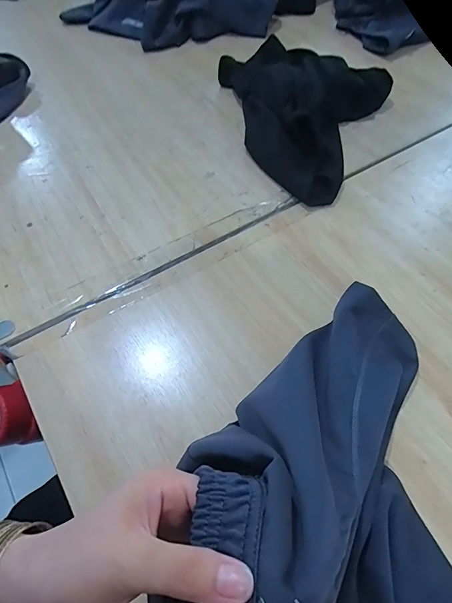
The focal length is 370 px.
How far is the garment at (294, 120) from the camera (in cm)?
61.3
